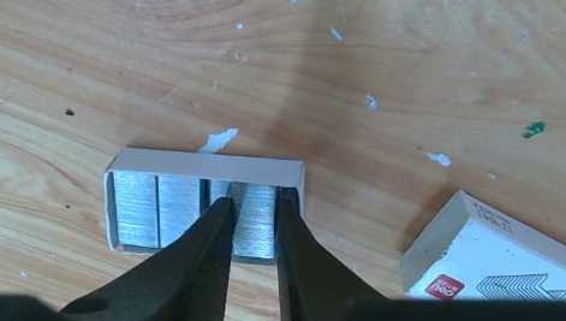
Question: Tell me the distance from the camera to the spot at [152, 138]. Report lengths in millimeters. A rough figure will do.
Answer: about 153 mm

Question: Is the spot at [315, 263] more distant from the camera than 40 mm? Answer yes or no.
Answer: yes

Question: The spot at [315, 263] to the spot at [152, 138], how far (millimeters)? A rough figure will do.
Answer: about 77 mm

Question: depth from camera for the spot at [400, 239]
Report lengths in millimeters. A rough figure will do.
Answer: about 162 mm

Question: i need the depth for the spot at [383, 180]
Report lengths in millimeters. A rough figure will do.
Answer: about 152 mm

Question: What distance separates the spot at [434, 174] from the camera (millimeters)? A rough figure will do.
Answer: about 149 mm

Question: Where along the depth axis is the spot at [435, 178], counting from the camera (millimeters)? A rough figure will do.
Answer: about 150 mm

